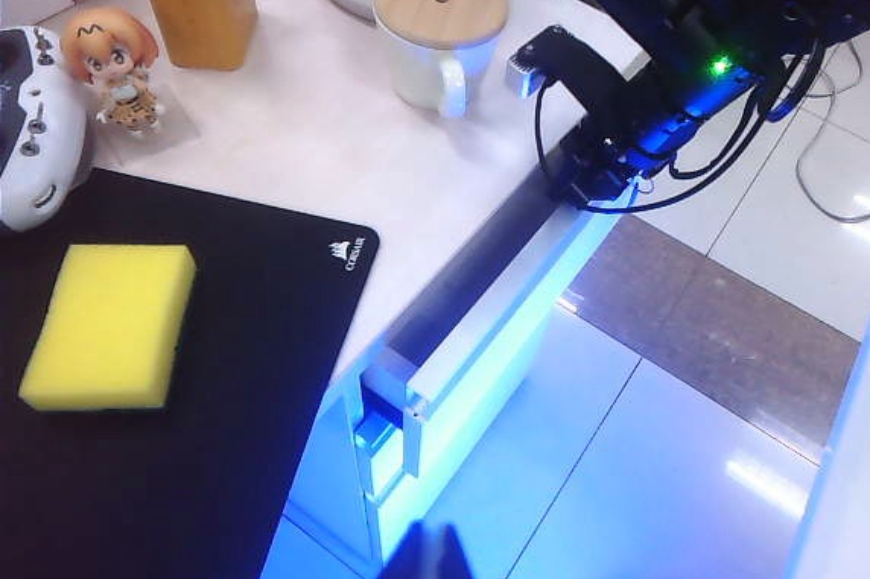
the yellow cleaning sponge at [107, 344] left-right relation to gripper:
left
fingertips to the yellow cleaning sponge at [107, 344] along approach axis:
25.2 centimetres
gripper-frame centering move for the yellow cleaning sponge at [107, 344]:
left 21.4 centimetres and down 15.2 centimetres
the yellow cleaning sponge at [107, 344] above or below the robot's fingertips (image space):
above
